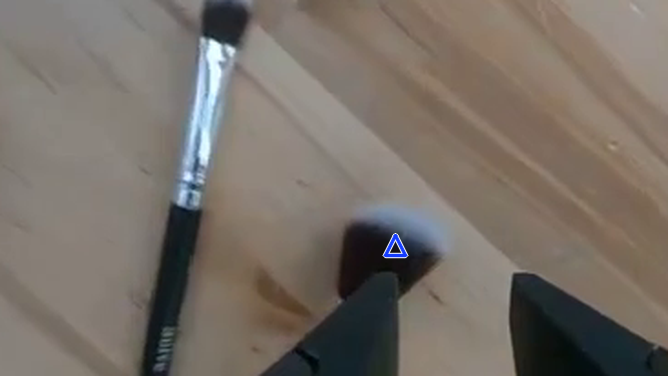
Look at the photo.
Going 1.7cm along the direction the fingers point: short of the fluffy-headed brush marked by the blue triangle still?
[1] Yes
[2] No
1
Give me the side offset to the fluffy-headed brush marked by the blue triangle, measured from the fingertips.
Left: 1.3cm
